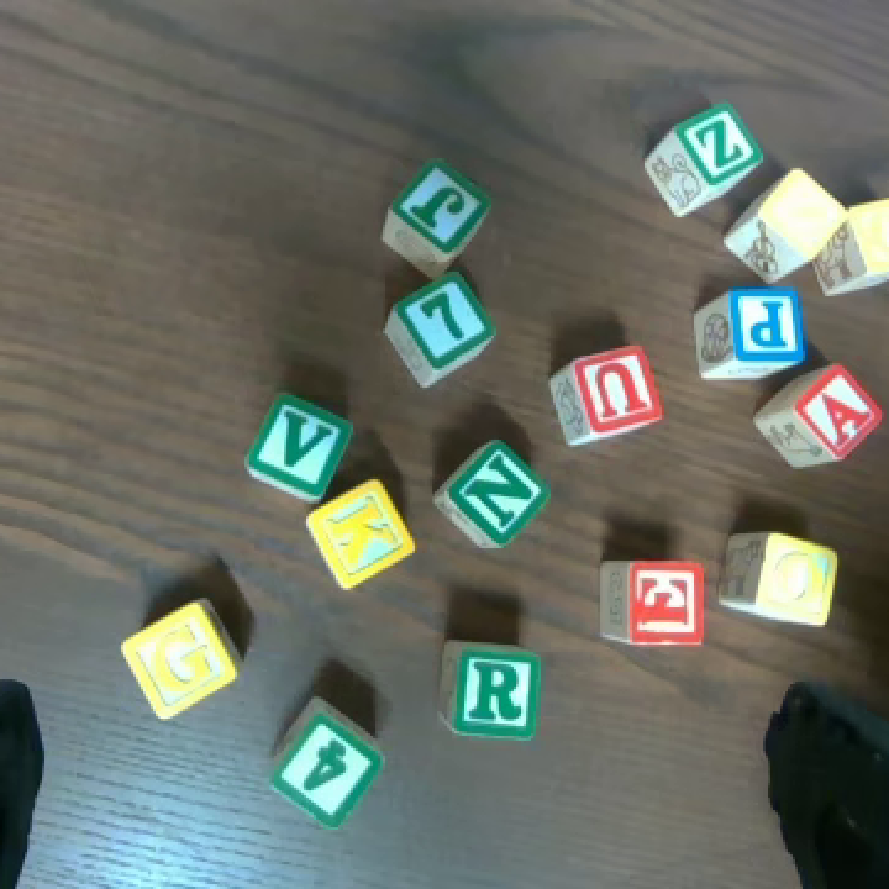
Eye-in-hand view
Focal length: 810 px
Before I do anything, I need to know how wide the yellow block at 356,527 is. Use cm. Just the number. 3.0
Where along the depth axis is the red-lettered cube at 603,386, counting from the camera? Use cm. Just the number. 30.7
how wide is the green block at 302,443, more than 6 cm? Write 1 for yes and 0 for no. 0
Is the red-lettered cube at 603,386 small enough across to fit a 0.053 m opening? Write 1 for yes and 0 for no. 1
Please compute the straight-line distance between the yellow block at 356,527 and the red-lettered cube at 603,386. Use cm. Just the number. 10.8
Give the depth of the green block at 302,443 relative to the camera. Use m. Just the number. 0.289
